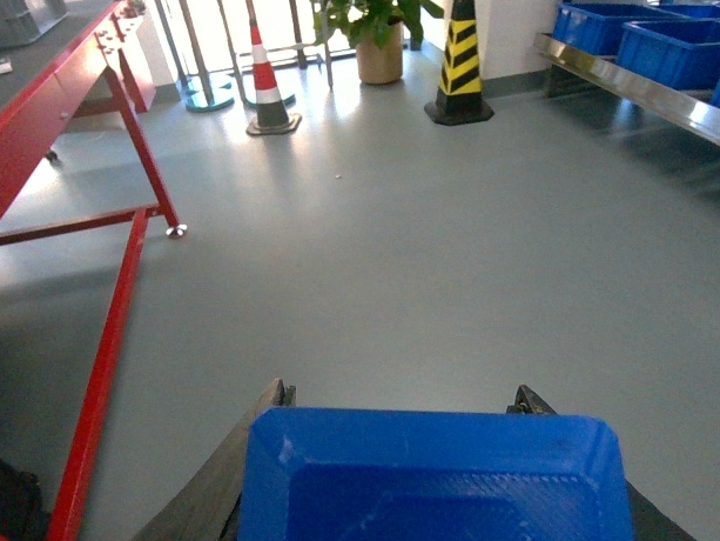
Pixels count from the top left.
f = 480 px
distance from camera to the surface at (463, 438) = 6.3 centimetres
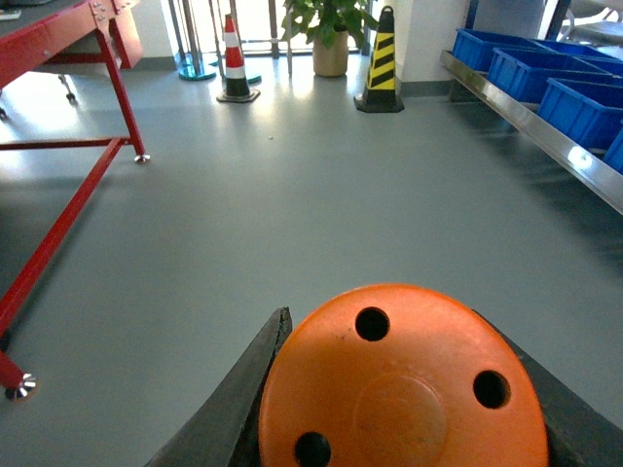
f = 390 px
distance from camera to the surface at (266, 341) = 7.8 centimetres
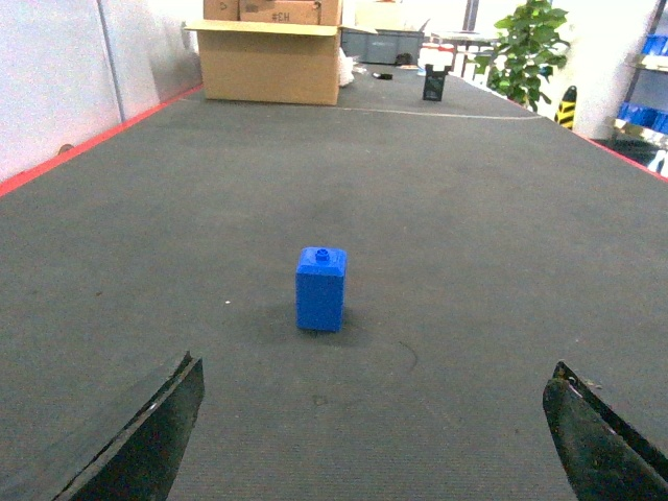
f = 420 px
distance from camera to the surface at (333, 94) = 142.7 centimetres
